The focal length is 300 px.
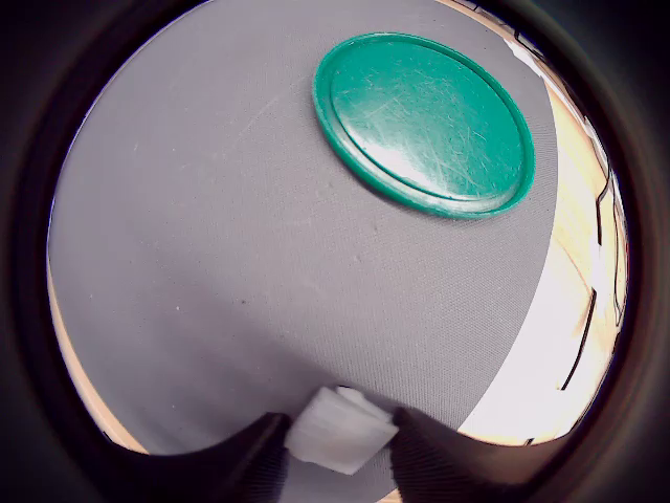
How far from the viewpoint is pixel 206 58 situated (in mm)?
82

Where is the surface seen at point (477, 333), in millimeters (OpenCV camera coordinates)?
(44, 23, 80)

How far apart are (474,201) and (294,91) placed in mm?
68

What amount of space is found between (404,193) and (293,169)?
32 millimetres

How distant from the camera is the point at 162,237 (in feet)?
0.26

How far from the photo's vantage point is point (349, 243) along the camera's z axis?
80 millimetres

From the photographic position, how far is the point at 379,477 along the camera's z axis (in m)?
0.08

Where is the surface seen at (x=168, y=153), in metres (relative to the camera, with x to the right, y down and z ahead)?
(-0.060, -0.038, 0.079)

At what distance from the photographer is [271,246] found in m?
0.08

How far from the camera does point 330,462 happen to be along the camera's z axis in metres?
0.07

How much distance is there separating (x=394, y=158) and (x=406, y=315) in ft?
0.14

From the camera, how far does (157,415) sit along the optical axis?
0.07 metres

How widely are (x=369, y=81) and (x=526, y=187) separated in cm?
6.5

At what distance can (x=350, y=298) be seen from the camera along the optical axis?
0.259 feet

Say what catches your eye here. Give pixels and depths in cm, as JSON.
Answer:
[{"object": "white terminal", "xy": [339, 430], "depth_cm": 6.8}, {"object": "lid", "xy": [423, 119], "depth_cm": 8.0}]
